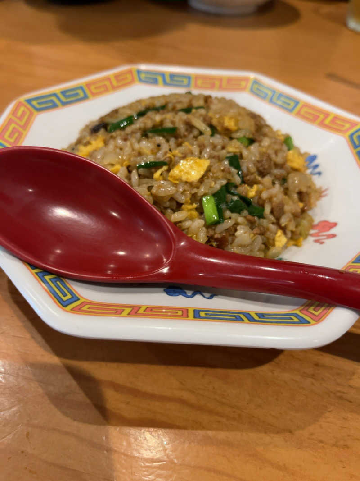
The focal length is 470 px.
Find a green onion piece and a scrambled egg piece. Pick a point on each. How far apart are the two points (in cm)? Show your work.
Green onion piece: pixel (220, 201), depth ~ 22.9 cm
Scrambled egg piece: pixel (188, 170), depth ~ 22.7 cm
Gap across the image ~ 2.2 cm
Depth gap = 22.9 - 22.7 = 0.2 cm
Total distance = sqrt(gap across the image**2 + depth gap**2) = sqrt(2.2**2 + 0.2**2) = 2.2 cm
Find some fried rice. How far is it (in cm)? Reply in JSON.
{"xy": [209, 169], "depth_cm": 23.2}
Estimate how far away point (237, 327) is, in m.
0.176
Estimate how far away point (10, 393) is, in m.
0.186
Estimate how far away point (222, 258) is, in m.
0.194
